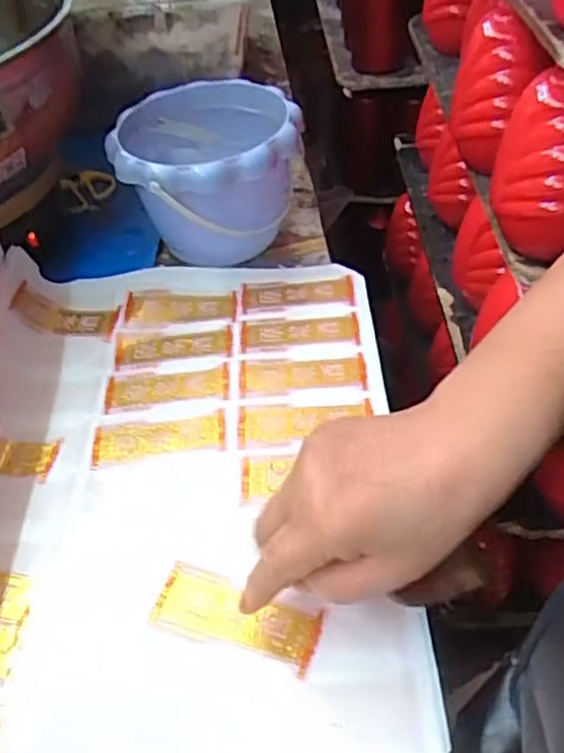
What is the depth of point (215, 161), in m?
0.568
